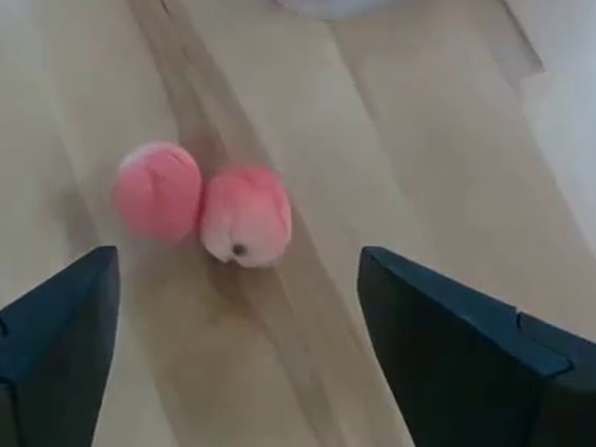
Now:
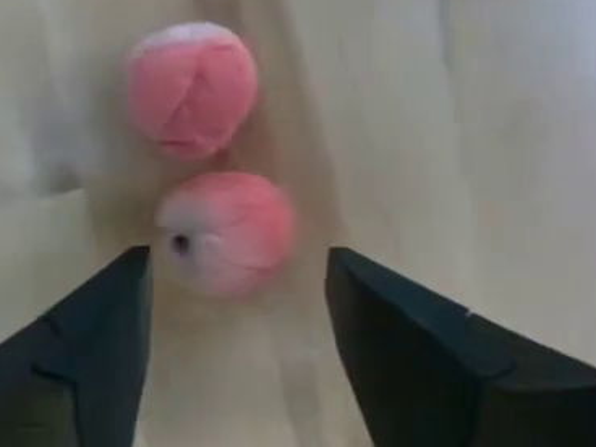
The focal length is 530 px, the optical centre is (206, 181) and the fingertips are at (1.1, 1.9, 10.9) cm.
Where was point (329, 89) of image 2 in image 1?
[280, 145]
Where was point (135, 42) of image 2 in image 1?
[121, 161]
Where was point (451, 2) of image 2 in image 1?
[359, 69]
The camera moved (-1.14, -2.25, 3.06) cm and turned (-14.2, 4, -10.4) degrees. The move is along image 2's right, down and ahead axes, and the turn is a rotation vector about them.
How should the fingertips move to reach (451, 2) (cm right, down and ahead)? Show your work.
Match in image 1: (359, 69)
Lens distortion: small
Corrected for the turn = (359, 69) rotated by (14.2, -4, 10.4) degrees = (361, -45)
Disparity in x = 361 - 451 = -90 px
Pixels from centre = 361 - 206 = 155 px
Depth = (focal length * move right - pixels from centre * move ahead) / disparity = (530 * (-1.14) - 155 * 3.06) / (-90) = (-604.2 - 474.3) / (-90) = -1078.5 / (-90) = 12.0 cm
Right of the camera = (x - centre x) * depth / focal length = (451 - 206) * 12.0 / 530 = 5.5 cm
Down from the camera = (y - centre y) * depth / focal length = (2 - 181) * 12.0 / 530 = -4.1 cm
From the fingertips = (right, down, depth) - fingertips = (5.5, -4.1, 12.0) - (1.1, 1.9, 10.9) = (4.4, -6.0, 1.1) cm
Would the fingertips close on that exact spot? no
